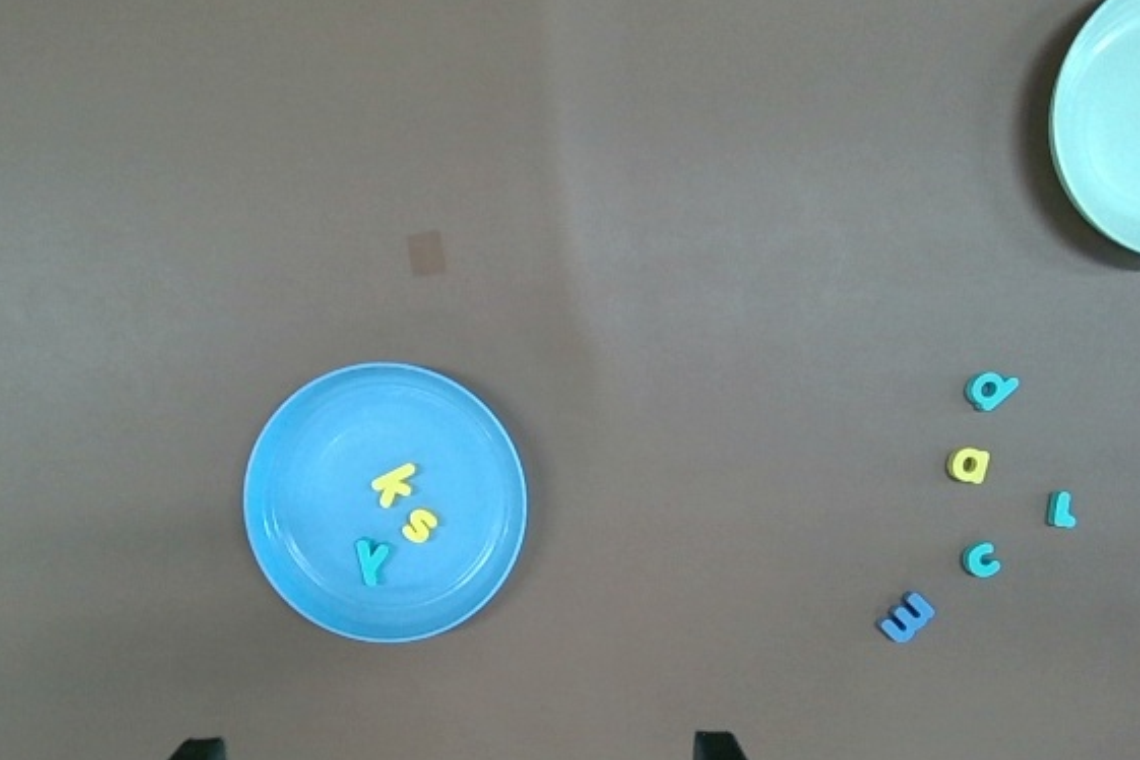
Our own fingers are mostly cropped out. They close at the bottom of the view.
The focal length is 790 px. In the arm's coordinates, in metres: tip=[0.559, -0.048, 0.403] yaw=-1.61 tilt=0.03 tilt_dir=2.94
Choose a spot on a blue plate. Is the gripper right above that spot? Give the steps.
Blue plate: pixel (470, 565)
Spot straight below the gripper: (503, 474)
Gap right in the picture ≈ -0.025 m
Gap up in the picture ≈ -0.068 m
Picture right, in the arm's axes = (cos(yaw), sin(yaw)) = (cos(-1.61), sin(-1.61)) = (-0.039, -0.999)
Picture up, in the arm's axes = (-sin(yaw), cos(yaw)) = (0.999, -0.039)
Move = gap right · picture right + gap up · picture up = -0.025 · (-0.039, -0.999) + (-0.068) · (0.999, -0.039) = (-0.067, 0.028) m
New position = tip + move = (0.559, -0.048) + (-0.067, 0.028) = (0.492, -0.020) m
Length of the move = √((-0.067)² + 0.028²) = 0.073 m
Lined up (within 0.02 m)? 0.073 ≥ 0.02, so no
